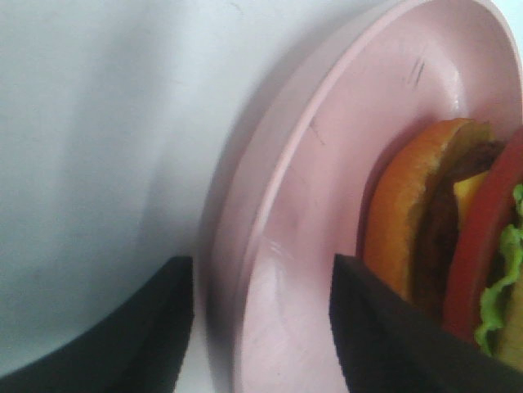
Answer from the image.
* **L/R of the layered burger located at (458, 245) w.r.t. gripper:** Right.
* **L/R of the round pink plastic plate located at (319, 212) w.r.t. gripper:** Right.
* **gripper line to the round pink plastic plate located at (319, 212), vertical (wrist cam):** Up by 0.5 centimeters.
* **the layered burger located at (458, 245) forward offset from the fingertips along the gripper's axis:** 2.3 centimeters.
